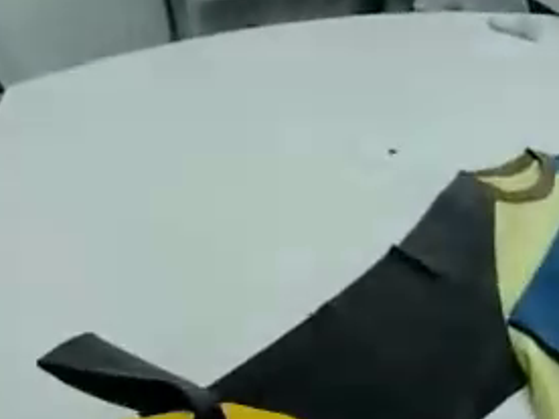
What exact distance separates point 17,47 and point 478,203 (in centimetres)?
244.4

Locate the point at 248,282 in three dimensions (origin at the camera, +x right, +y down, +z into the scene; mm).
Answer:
(-22, 52, 304)

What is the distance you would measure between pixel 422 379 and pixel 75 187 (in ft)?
1.206

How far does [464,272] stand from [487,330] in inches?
2.14

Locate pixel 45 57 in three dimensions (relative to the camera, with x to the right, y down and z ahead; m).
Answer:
(-1.288, -0.886, 2.069)

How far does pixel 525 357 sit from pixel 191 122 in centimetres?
44.0

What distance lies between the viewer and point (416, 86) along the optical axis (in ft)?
1.969

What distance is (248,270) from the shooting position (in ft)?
1.026

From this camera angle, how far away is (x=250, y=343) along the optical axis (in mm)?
261

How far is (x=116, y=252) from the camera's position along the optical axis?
33.0 cm

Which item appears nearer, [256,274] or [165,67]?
[256,274]

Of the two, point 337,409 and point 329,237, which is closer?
point 337,409

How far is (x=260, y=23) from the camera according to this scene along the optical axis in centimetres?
246.0

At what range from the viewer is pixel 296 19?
8.376 feet

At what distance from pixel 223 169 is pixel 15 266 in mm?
221

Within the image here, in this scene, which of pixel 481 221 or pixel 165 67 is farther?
pixel 165 67

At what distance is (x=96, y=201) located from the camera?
38.8 cm

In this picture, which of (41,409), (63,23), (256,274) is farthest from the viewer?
(63,23)

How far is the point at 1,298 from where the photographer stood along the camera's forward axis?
28.4cm

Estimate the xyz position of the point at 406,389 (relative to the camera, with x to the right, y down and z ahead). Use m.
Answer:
(0.077, 0.101, 0.225)

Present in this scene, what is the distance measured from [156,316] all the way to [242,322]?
0.192 feet

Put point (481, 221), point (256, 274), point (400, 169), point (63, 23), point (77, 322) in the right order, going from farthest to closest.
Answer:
point (63, 23) → point (400, 169) → point (481, 221) → point (256, 274) → point (77, 322)

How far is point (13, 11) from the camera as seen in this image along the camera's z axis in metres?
1.848
